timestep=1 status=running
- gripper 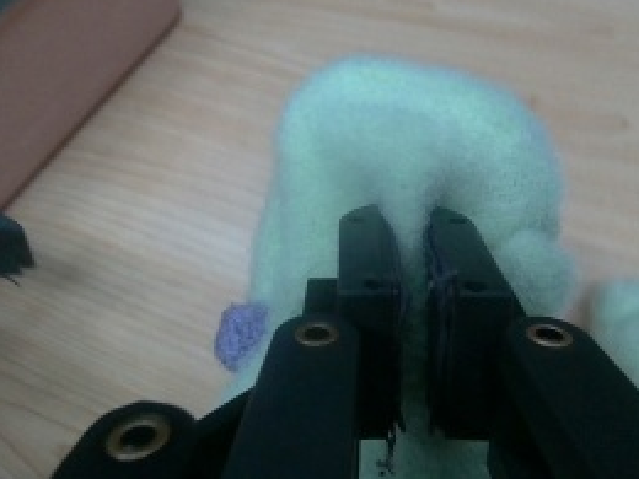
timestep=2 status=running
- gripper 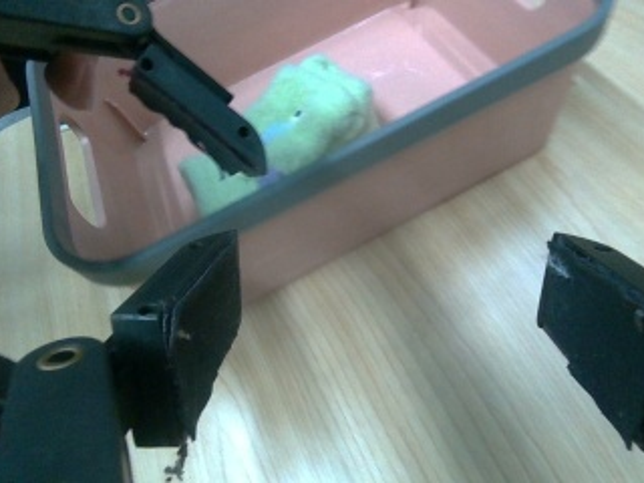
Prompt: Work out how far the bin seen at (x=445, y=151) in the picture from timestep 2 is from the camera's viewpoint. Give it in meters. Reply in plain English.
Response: Maybe 0.204 m.

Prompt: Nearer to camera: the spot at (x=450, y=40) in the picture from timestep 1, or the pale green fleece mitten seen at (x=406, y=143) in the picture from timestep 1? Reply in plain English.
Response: Pretty sure it's the pale green fleece mitten seen at (x=406, y=143) in the picture from timestep 1.

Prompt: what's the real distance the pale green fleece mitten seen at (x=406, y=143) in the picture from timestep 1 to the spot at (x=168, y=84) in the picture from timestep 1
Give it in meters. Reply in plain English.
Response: Roughly 0.240 m in a straight line.

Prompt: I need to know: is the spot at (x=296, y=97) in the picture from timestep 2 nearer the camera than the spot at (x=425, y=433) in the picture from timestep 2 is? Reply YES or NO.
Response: NO

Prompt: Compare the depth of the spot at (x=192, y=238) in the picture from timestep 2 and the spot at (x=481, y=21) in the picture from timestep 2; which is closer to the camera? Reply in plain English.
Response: The spot at (x=192, y=238) in the picture from timestep 2, by the look of it.

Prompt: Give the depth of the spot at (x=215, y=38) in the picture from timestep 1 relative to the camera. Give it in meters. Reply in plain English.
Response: Approximately 0.319 m.

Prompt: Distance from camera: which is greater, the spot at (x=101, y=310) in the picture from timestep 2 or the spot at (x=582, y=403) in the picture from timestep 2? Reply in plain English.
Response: The spot at (x=101, y=310) in the picture from timestep 2 is the farther one.

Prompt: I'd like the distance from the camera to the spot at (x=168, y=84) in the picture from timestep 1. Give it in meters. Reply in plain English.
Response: The spot at (x=168, y=84) in the picture from timestep 1 sits about 0.302 m away.

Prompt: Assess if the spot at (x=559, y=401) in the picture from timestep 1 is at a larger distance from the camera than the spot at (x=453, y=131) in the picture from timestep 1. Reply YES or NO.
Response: NO

